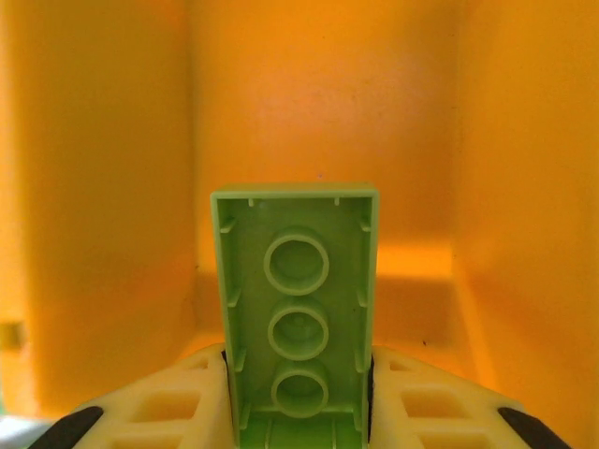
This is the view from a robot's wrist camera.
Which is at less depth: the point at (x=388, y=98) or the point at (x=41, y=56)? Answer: The point at (x=41, y=56)
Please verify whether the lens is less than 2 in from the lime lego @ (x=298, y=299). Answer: No
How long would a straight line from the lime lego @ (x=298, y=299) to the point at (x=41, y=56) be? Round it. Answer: Approx. 3 in
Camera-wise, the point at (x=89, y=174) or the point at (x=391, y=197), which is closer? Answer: The point at (x=89, y=174)
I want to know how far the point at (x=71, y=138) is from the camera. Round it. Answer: Approx. 3 in
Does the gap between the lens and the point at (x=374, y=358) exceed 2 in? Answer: Yes
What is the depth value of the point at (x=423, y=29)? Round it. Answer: Approx. 5 in
